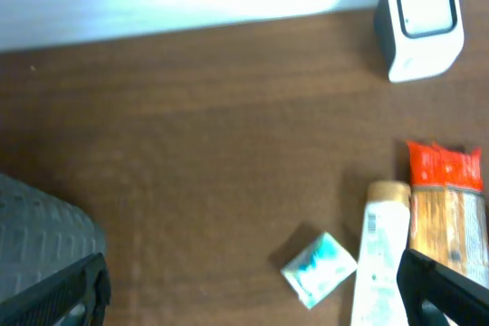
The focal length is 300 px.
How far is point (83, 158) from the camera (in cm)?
43.4
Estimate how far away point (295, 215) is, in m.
0.390
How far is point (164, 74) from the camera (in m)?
0.469
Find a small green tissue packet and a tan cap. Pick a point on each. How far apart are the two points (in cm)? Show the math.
Small green tissue packet: pixel (323, 265), depth ≈ 33.7 cm
Tan cap: pixel (386, 190), depth ≈ 34.9 cm
Difference in the image plane ≈ 11.5 cm
Depth difference = 34.9 - 33.7 = 1.2 cm
Straight-line distance = √(difference in the image plane² + depth difference²) = √(11.5² + 1.2²) = 11.6 cm
